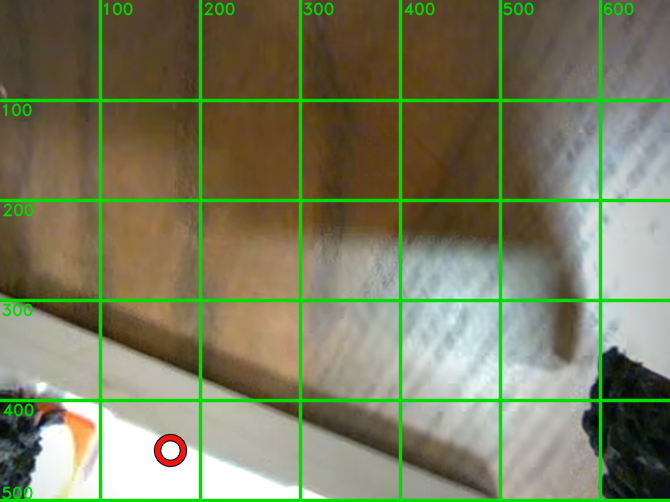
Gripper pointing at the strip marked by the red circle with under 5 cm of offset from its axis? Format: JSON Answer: {"result": true}
